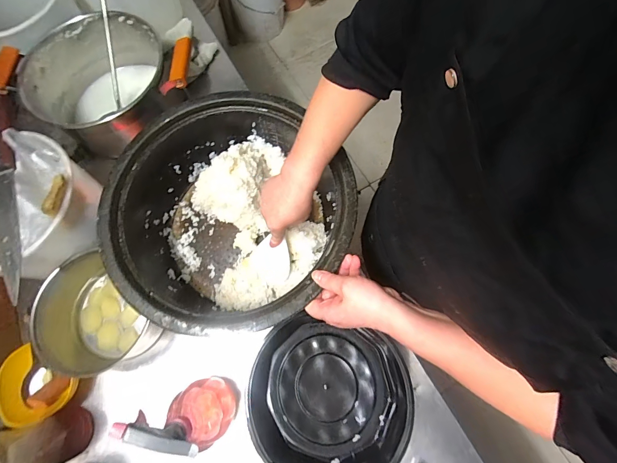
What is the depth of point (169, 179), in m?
0.456
